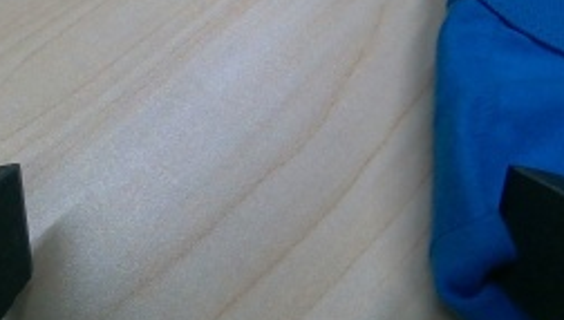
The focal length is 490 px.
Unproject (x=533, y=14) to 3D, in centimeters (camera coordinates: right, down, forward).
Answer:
(6.2, -3.6, 13.0)

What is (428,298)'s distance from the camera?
0.334 ft

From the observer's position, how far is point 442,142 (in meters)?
0.111

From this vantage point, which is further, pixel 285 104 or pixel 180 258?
pixel 285 104

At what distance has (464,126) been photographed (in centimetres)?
10.0

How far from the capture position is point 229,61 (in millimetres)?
121

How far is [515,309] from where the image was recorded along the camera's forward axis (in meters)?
0.090

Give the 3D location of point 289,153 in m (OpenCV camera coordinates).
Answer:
(0.001, -0.002, 0.112)

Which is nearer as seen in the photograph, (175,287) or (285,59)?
(175,287)

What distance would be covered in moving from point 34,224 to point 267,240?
0.160 ft

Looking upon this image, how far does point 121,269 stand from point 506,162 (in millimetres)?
78

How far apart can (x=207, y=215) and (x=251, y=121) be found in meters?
0.025

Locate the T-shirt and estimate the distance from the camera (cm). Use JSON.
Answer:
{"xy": [547, 72], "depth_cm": 12.7}

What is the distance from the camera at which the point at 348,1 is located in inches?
5.34

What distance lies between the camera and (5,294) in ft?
0.234

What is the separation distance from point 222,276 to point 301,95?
4.8cm

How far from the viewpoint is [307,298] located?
0.322 feet
